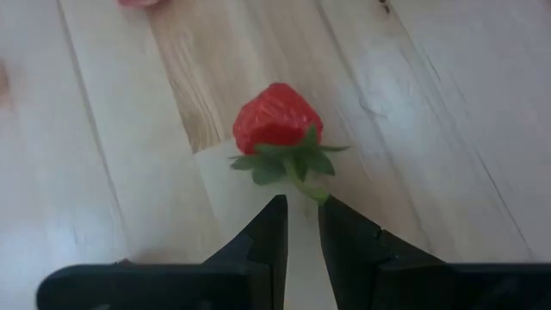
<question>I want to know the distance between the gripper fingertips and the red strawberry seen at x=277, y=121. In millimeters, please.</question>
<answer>35 millimetres.</answer>
